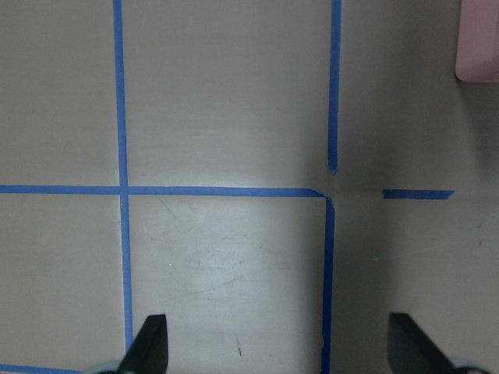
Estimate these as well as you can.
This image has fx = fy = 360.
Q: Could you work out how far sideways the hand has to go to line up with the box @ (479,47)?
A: Right 190 millimeters
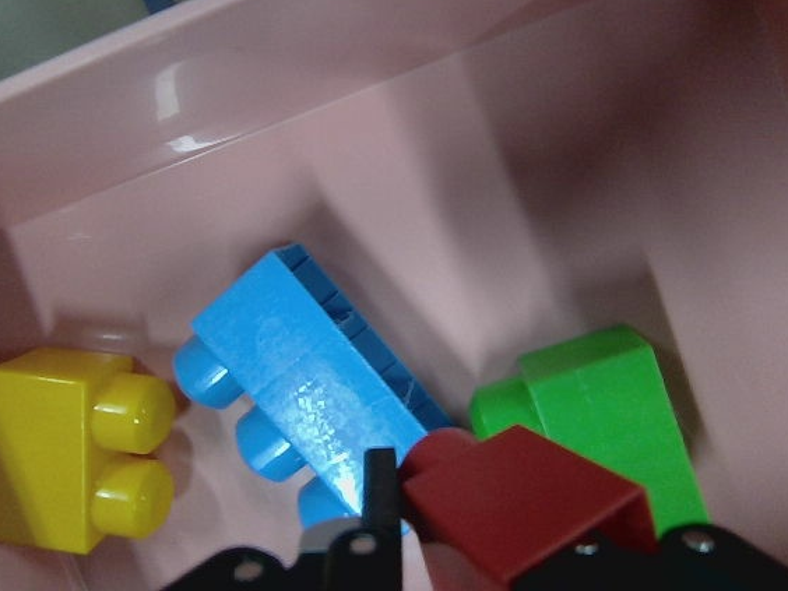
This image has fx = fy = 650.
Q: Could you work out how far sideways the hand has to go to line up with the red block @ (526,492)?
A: Right 17 millimeters
